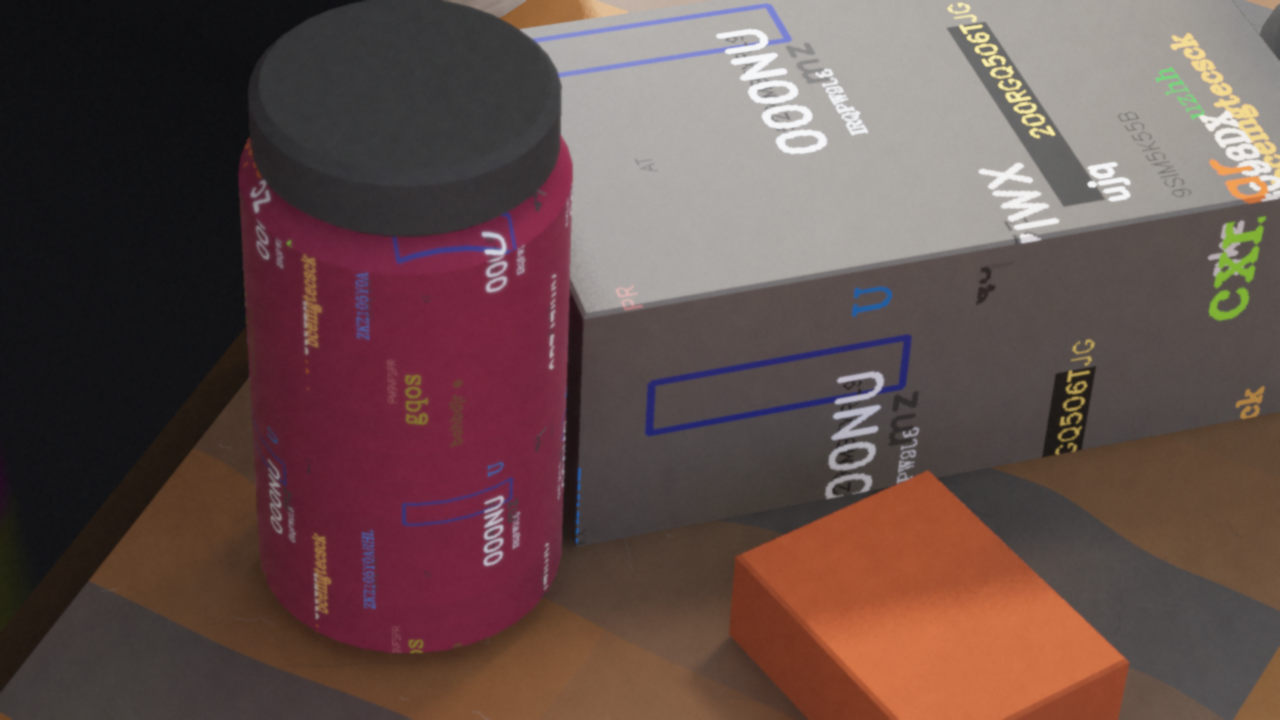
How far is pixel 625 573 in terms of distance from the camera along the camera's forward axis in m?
0.66

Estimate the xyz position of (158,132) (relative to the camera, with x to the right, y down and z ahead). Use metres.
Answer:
(-0.111, -0.053, 0.746)

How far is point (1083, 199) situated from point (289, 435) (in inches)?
6.76

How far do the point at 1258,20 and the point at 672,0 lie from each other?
15.0cm

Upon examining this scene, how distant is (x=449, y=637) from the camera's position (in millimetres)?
635

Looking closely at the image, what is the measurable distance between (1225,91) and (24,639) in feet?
0.91

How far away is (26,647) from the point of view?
25.10 inches

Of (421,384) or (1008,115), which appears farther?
(1008,115)

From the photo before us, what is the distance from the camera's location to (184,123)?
0.75 meters

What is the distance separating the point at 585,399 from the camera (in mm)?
641

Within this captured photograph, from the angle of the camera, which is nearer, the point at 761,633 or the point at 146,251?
the point at 761,633

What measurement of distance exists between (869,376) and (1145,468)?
0.07 m

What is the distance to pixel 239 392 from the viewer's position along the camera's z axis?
70.1 centimetres

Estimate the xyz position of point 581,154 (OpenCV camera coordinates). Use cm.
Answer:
(-1.2, -4.2, 66.6)

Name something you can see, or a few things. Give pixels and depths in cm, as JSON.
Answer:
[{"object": "jar", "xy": [407, 321], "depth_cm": 58.0}]

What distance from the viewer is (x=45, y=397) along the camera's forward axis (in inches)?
26.61

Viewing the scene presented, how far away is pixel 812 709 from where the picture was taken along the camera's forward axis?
2.070 ft

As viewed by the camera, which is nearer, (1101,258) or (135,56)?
(1101,258)
